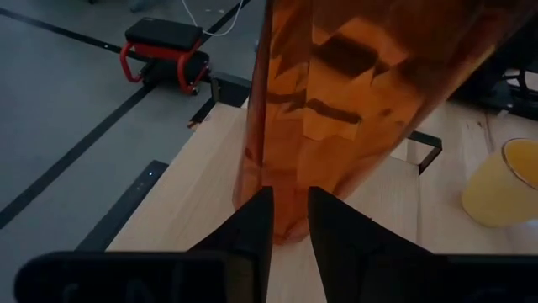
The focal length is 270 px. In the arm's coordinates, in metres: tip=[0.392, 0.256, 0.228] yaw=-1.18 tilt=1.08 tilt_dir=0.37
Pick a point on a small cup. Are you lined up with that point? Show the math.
Small cup: pixel (499, 198)
Where the gripper would land, going straight down: (282, 274)
Gap right in the picture ≈ 0.275 m
Gap up in the picture ≈ 0.121 m
Picture right, in the arm's axes = (cos(yaw), sin(yaw)) = (cos(-1.18), sin(-1.18)) = (0.381, -0.925)
Picture up, in the arm's axes = (-sin(yaw), cos(yaw)) = (0.925, 0.381)
Move = gap right · picture right + gap up · picture up = 0.275 · (0.381, -0.925) + 0.121 · (0.925, 0.381) = (0.217, -0.208) m
New position = tip + move = (0.392, 0.256) + (0.217, -0.208) = (0.609, 0.048) m
Distance to move = √(0.217² + (-0.208)²) = 0.301 m
Lined up (within 0.02 m)? 0.301 ≥ 0.02, so no
